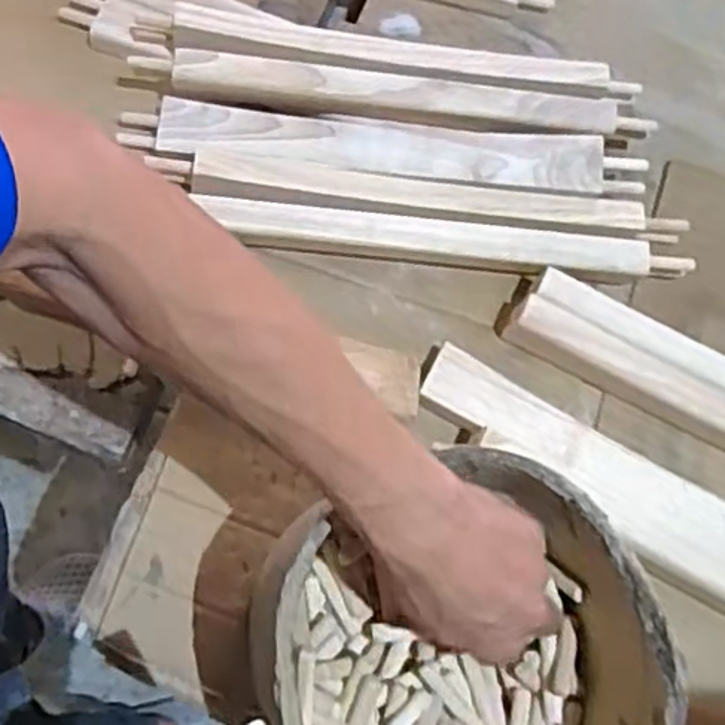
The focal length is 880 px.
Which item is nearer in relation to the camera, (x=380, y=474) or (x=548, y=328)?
(x=380, y=474)

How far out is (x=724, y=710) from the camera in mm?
691

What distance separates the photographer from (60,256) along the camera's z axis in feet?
1.157

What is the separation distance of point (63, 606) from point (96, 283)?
1.057 metres

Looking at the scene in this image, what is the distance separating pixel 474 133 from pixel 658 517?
1.051ft

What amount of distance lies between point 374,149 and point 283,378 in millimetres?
365

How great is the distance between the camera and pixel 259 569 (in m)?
0.657

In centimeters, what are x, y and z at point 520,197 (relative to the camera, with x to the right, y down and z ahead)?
(12.5, -13.6, 72.5)

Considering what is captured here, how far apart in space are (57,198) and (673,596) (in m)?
0.555

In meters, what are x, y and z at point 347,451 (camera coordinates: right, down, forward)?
(-0.009, 0.040, 0.432)

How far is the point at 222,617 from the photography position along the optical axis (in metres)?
0.654

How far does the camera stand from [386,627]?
579mm

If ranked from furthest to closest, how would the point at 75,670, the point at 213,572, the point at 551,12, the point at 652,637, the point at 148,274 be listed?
the point at 75,670 → the point at 551,12 → the point at 213,572 → the point at 652,637 → the point at 148,274

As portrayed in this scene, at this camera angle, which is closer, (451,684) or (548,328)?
(451,684)

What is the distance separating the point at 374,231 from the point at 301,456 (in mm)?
317

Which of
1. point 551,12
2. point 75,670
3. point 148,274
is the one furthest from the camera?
point 75,670

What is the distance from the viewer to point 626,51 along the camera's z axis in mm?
841

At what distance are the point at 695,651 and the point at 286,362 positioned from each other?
0.444 meters

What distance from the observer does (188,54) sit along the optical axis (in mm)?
692

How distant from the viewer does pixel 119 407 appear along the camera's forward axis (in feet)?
2.246

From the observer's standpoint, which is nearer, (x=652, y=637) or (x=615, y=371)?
(x=652, y=637)

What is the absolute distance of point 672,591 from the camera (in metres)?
0.712

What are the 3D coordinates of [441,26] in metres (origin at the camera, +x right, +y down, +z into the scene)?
(0.077, -0.328, 0.834)
